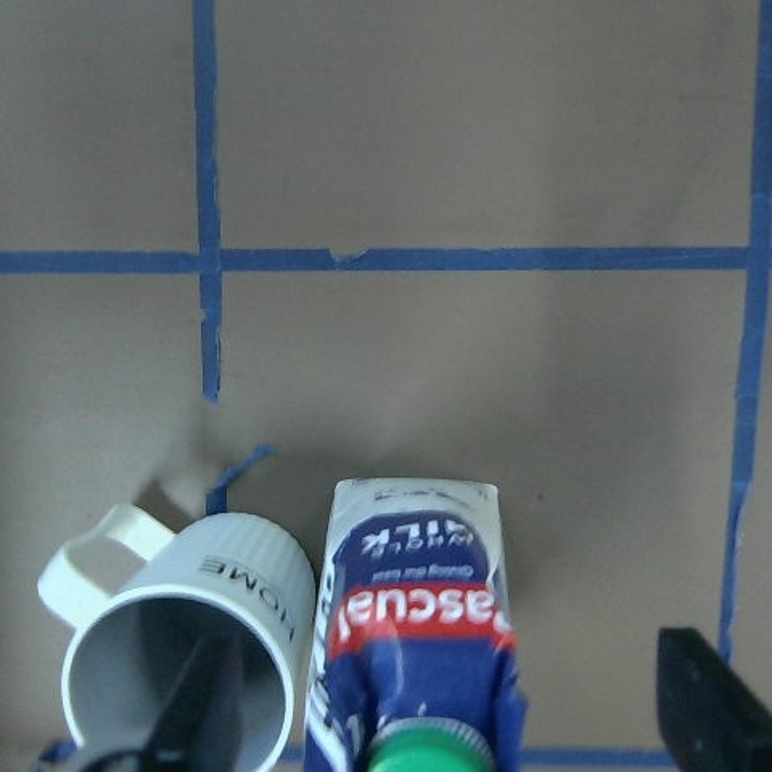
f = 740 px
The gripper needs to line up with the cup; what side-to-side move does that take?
left by 0.072m
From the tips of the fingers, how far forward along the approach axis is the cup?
0.118m
